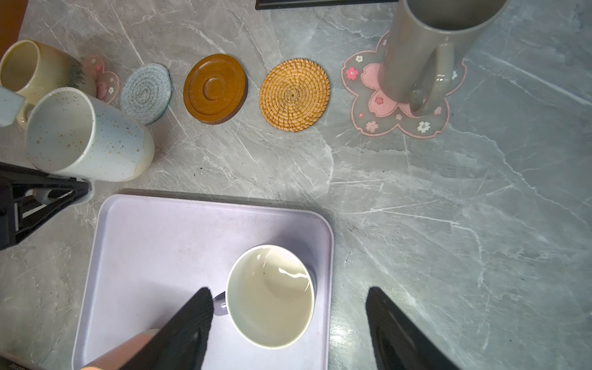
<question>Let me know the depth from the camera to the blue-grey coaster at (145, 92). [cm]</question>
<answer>Roughly 36.7 cm from the viewpoint.</answer>
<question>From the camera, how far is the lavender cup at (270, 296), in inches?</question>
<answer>Somewhere near 10.4 in.</answer>
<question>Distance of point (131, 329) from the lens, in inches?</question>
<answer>I'd estimate 12.4 in.</answer>
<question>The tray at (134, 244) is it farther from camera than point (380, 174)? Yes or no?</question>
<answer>yes</answer>
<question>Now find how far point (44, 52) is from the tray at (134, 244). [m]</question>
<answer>Best guess: 0.304 m.</answer>
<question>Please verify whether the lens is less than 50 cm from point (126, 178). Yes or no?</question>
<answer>yes</answer>
